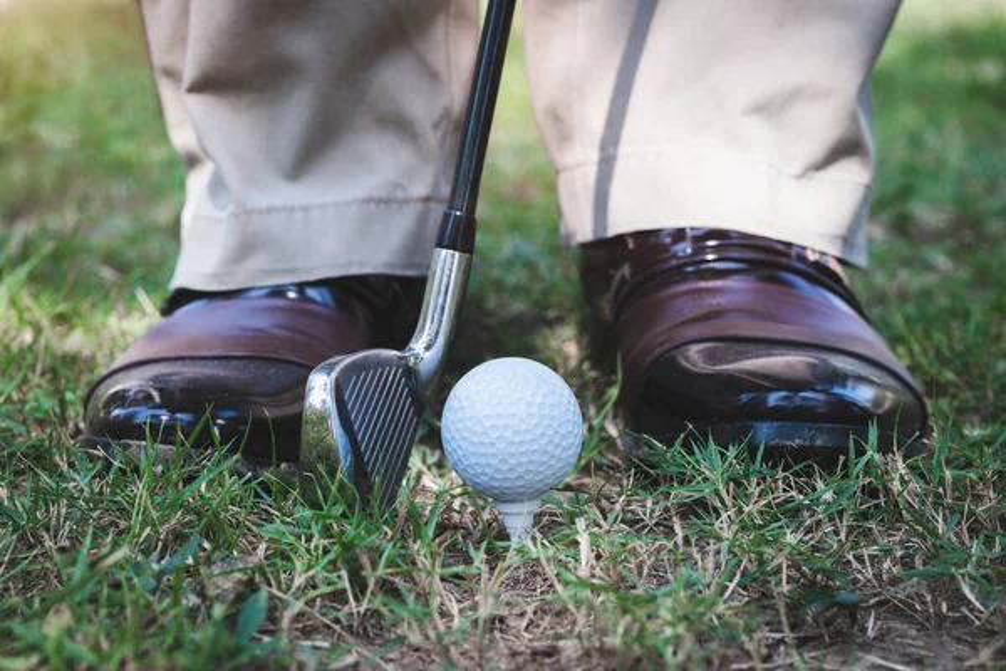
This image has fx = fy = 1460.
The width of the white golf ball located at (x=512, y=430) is 43 mm.
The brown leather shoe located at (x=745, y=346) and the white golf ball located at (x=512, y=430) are 94 mm apart.
